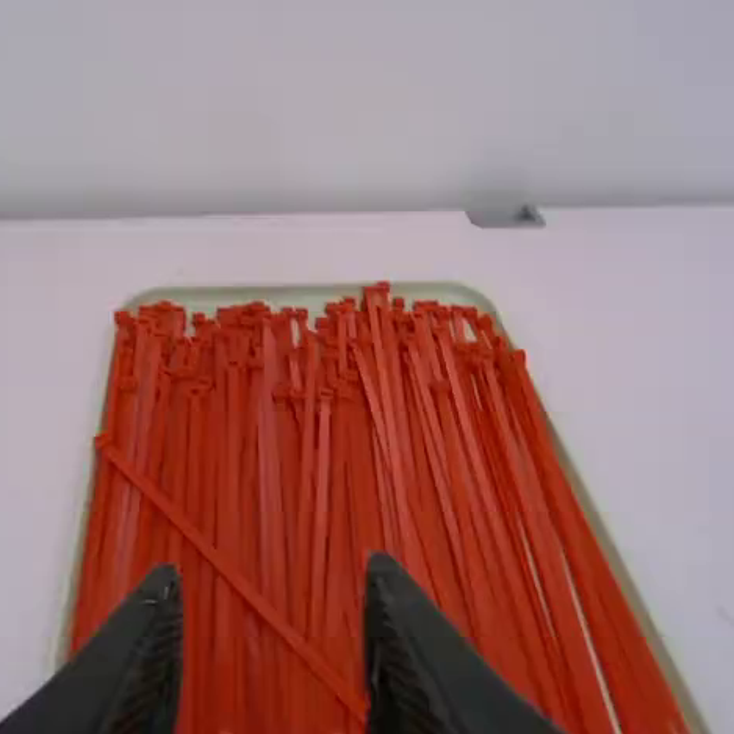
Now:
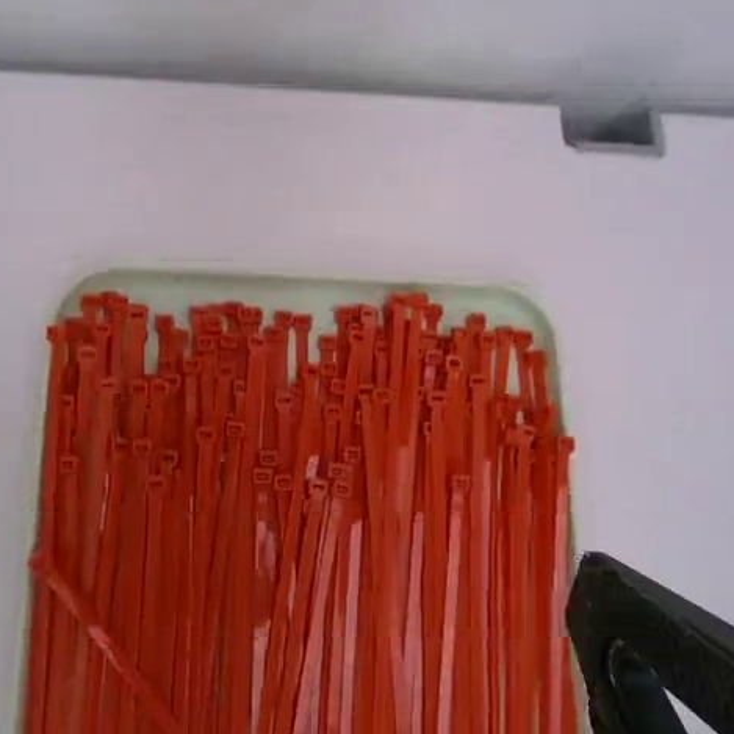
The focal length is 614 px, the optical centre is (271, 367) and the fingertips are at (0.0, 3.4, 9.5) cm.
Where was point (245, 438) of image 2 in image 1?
[263, 370]
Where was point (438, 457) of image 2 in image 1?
[419, 372]
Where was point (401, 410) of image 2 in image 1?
[384, 350]
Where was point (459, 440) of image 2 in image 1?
[433, 362]
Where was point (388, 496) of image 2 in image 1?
[383, 397]
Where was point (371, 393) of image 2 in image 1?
[359, 341]
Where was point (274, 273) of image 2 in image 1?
[277, 285]
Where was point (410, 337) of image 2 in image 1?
[383, 313]
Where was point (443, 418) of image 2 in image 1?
[418, 351]
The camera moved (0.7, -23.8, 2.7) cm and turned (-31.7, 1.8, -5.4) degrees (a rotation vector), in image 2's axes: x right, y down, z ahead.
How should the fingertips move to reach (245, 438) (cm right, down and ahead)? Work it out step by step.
Match in image 1: (263, 370)
Lens distortion: small
With the camera's turn undone = (263, 370) rotated by (31.7, -1.8, 5.4) degrees = (258, -10)
Disparity in y = -10 - 438 = -448 px
Pixels from centre = -10 - 367 = -377 px
Depth = (focal length * move down - pixels from centre * move ahead) / disparity = (614 * (-23.8) - (-377) * 2.7) / (-448) = (-14613.2 - (-1017.9)) / (-448) = -13595.3 / (-448) = 30.3 cm
Right of the camera = (x - centre x) * depth / focal length = (245 - 271) * 30.3 / 614 = -1.3 cm
Down from the camera = (y - centre y) * depth / focal length = (438 - 367) * 30.3 / 614 = 3.5 cm
Offset = (right, down, depth) - fingertips = (-1.3, 3.5, 30.3) - (0.0, 3.4, 9.5) = (-1.3, 0.1, 20.8) cm
Would closing now pinch that exact spot? no
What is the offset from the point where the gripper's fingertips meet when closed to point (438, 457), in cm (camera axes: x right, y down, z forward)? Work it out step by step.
Match in image 1: (419, 372)
Lens distortion: small
With the camera's turn undone = (419, 372) rotated by (31.7, -1.8, 5.4) degrees = (437, 14)
Disparity in y = 14 - 457 = -443 px
Pixels from centre = 14 - 367 = -353 px
Depth = (focal length * move down - pixels from centre * move ahead) / disparity = (614 * (-23.8) - (-353) * 2.7) / (-443) = (-14613.2 - (-953.1)) / (-443) = -13660.1 / (-443) = 30.8 cm
Right of the camera = (x - centre x) * depth / focal length = (438 - 271) * 30.8 / 614 = 8.4 cm
Down from the camera = (y - centre y) * depth / focal length = (457 - 367) * 30.8 / 614 = 4.5 cm
Offset = (right, down, depth) - fingertips = (8.4, 4.5, 30.8) - (0.0, 3.4, 9.5) = (8.4, 1.1, 21.3) cm
Would closing now pinch that exact spot? no
